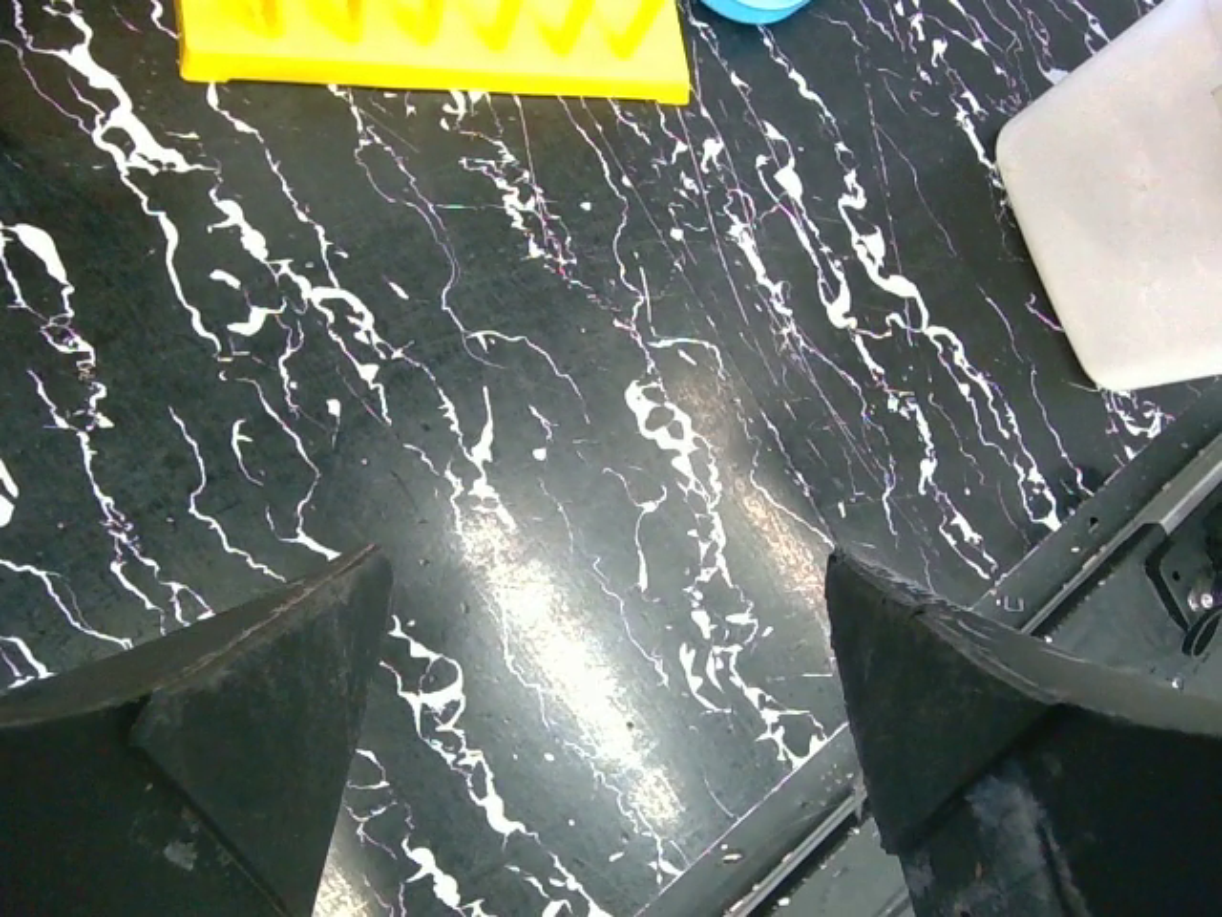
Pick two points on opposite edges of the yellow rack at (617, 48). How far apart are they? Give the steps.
Real span ~ 23.1 cm
Edges: (180, 51), (684, 51)
Span in pixels = 684 - 180 = 504 px
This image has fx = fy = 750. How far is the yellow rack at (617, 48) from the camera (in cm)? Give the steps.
Distance = focal length * real span / span in pixels = 750 * 23.1 / 504 = 34.4 cm
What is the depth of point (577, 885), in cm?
31.9
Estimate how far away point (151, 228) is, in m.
0.298
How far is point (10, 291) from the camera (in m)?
0.279
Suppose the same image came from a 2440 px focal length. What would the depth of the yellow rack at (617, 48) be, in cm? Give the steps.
Distance = focal length * real span / span in pixels = 2440 * 23.1 / 504 = 111.8 cm
